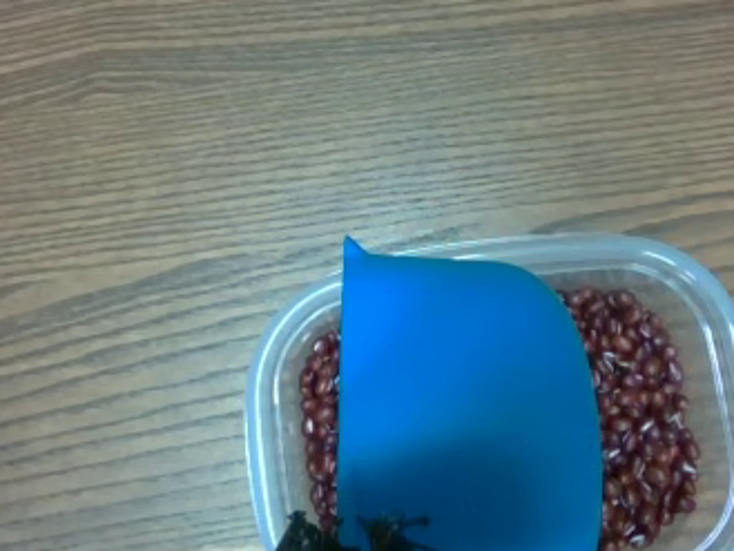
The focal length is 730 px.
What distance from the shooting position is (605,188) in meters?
0.307

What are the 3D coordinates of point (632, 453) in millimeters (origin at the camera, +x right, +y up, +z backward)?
(89, -60, -241)

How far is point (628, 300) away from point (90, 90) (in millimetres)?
243

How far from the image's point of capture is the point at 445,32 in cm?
32.1

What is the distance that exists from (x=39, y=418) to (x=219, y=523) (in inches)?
3.48

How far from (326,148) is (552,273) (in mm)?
123

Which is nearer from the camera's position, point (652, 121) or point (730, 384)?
point (730, 384)

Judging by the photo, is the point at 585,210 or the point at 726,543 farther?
the point at 585,210

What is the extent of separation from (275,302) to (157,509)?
9.8 cm

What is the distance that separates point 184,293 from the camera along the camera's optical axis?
306 mm

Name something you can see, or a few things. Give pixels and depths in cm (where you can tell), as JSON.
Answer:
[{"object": "red-brown beans", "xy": [648, 416], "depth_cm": 24.5}, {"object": "small blue scoop", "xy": [462, 438]}]

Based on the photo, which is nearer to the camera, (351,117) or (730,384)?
(730,384)

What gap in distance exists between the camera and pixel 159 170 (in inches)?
12.42

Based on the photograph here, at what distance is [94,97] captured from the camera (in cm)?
32.2

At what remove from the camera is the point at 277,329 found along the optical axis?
0.752 ft

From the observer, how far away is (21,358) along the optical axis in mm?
305

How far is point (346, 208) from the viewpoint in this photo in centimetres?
31.0

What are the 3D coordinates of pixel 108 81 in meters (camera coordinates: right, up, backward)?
(-0.115, 0.086, -0.323)
